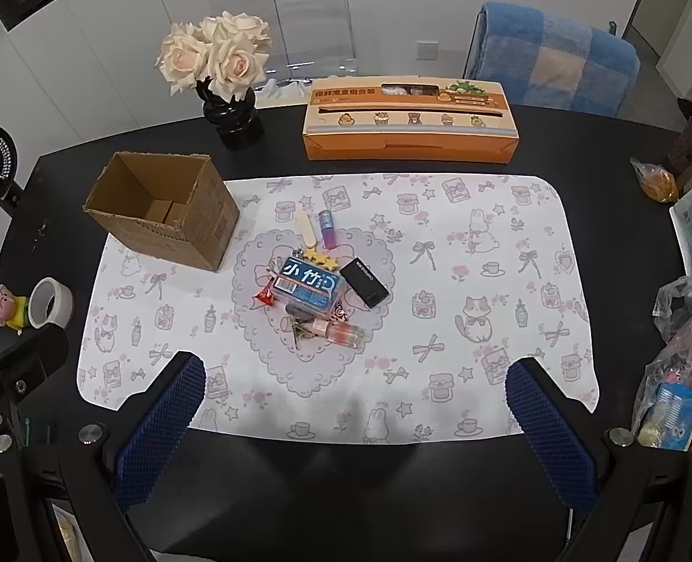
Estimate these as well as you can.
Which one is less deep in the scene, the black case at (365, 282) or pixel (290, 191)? the black case at (365, 282)
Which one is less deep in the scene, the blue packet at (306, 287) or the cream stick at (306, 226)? the blue packet
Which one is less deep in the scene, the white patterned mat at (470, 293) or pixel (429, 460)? pixel (429, 460)
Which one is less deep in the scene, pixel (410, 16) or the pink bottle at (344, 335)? the pink bottle at (344, 335)
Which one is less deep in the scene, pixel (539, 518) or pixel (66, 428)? pixel (539, 518)
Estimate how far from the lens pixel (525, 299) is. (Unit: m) 0.464 m
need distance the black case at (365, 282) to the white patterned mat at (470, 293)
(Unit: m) 0.145 m
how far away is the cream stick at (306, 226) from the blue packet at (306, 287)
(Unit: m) 0.112 m
